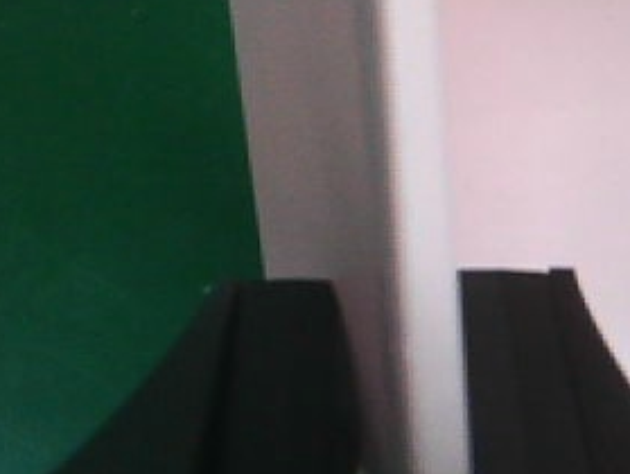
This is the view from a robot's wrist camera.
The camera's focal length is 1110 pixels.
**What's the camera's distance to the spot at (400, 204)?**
9.2 cm

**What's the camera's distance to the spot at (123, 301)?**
41.8 cm

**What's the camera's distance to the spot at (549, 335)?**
9.5 cm

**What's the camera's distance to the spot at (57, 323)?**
41.5 cm

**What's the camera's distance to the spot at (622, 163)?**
21.0 cm

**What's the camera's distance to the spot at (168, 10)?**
47.3 cm

